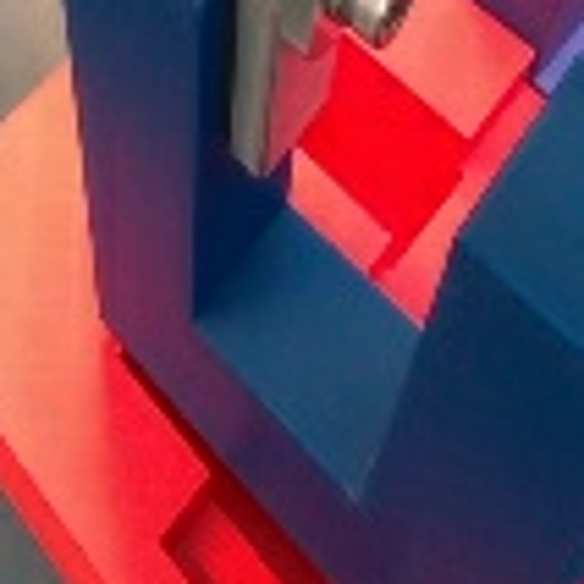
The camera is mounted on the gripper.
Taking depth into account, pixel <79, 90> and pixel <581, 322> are 9.1 centimeters apart.
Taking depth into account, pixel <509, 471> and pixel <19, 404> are 11.8 centimeters apart.
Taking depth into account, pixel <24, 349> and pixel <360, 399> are 8.3 centimeters apart.
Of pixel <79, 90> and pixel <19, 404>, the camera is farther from pixel <19, 404>.
